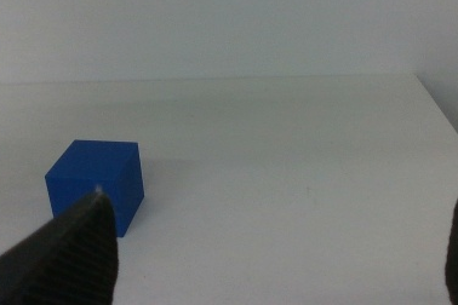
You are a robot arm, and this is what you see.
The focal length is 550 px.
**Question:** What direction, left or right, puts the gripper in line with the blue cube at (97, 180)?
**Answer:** left

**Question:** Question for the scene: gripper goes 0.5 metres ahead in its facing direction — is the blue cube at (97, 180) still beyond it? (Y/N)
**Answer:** N

